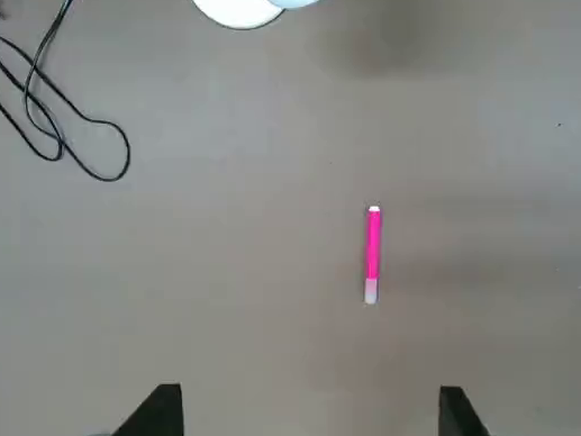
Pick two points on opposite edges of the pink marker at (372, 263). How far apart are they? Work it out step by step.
True size ≈ 13.4 cm
Endpoints: (371, 304), (374, 206)
Apparent size = sqrt((374 - 371)^2 + (304 - 206)^2) = 98 px
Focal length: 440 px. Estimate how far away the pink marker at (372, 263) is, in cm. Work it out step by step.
Distance = focal length * true size / apparent size = 440 * 13.4 / 98 = 60.2 cm
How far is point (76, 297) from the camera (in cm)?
60.6
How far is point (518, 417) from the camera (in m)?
0.646
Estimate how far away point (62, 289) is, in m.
0.604
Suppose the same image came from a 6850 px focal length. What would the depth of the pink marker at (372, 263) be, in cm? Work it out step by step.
Distance = focal length * true size / apparent size = 6850 * 13.4 / 98 = 936.6 cm
